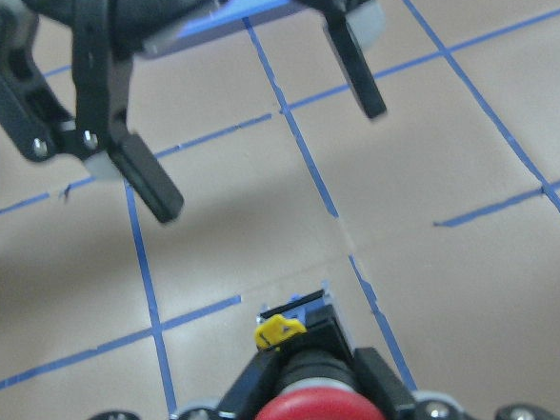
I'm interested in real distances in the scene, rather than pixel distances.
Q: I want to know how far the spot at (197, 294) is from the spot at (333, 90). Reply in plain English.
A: About 13.2in apart.
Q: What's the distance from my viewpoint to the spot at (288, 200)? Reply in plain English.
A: I'd say 21.8in.
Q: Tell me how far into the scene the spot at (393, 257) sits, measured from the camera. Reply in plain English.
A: 19.7in.
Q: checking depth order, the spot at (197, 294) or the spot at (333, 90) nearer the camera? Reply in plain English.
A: Pretty sure it's the spot at (197, 294).
